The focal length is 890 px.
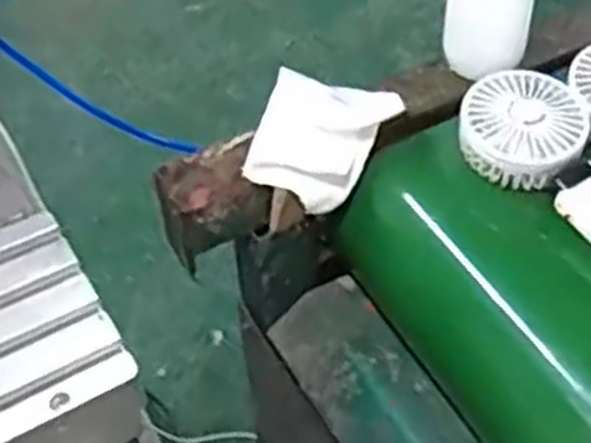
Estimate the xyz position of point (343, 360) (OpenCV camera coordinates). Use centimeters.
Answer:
(3.8, 10.8, 70.3)

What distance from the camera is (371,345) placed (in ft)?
2.35

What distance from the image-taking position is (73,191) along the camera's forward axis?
64.53 inches

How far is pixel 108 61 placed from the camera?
1896 millimetres

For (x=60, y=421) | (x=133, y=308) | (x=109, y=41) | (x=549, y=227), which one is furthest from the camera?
(x=109, y=41)

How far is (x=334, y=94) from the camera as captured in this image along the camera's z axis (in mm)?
641

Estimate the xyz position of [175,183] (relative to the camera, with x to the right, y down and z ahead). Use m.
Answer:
(-0.084, -0.027, 0.635)

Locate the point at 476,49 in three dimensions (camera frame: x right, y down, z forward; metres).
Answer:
(0.139, -0.133, 0.674)

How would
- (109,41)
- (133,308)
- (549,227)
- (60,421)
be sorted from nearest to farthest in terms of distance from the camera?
1. (60,421)
2. (549,227)
3. (133,308)
4. (109,41)

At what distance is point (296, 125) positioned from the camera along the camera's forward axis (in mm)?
623

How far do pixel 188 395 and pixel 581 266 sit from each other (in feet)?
2.91

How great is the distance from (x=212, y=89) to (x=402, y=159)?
50.08 inches

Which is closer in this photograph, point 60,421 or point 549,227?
point 60,421

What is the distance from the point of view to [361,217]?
674mm

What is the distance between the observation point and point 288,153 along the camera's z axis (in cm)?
61.7

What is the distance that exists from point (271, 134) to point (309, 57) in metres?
1.36

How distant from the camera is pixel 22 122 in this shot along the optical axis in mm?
1820

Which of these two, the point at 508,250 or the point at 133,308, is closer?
the point at 508,250

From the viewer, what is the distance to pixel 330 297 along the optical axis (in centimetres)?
73.4

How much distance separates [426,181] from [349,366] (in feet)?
0.52

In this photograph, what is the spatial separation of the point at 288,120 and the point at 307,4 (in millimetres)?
1474

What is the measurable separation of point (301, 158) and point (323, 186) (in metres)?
0.03

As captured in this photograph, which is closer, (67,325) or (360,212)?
(67,325)
